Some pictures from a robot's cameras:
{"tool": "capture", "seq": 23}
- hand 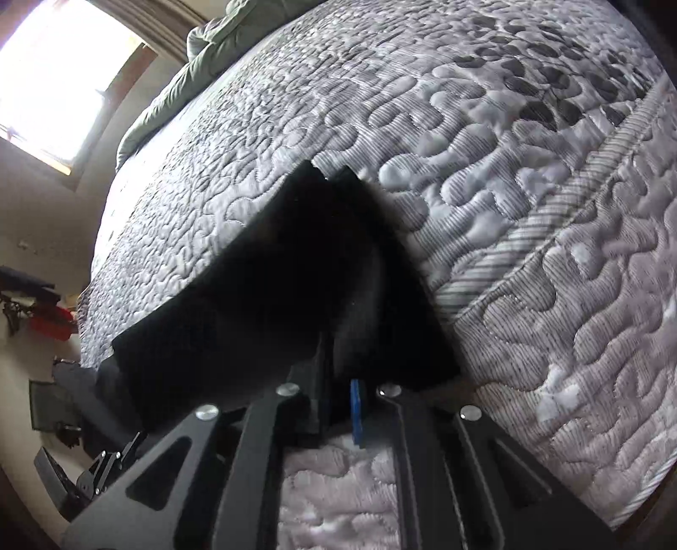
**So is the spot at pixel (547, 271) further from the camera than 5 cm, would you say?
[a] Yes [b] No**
[a] Yes

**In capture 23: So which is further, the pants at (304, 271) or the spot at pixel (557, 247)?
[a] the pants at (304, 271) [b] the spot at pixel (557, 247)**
[a] the pants at (304, 271)

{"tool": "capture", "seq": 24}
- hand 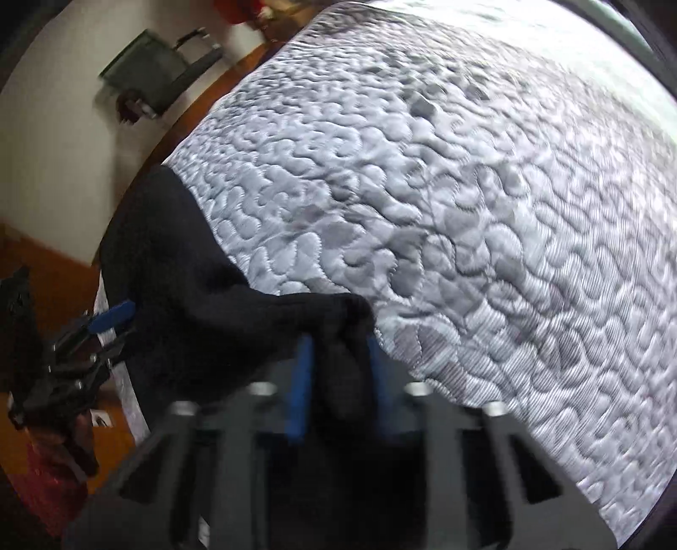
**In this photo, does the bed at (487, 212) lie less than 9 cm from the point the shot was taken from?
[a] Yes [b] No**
[b] No

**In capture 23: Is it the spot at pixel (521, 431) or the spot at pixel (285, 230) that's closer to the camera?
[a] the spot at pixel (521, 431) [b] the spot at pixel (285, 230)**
[a] the spot at pixel (521, 431)

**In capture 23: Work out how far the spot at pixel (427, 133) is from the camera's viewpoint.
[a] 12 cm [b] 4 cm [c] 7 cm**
[a] 12 cm

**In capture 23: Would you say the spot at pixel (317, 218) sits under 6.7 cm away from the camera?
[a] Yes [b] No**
[b] No

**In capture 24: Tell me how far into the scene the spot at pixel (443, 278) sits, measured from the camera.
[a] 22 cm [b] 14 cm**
[b] 14 cm

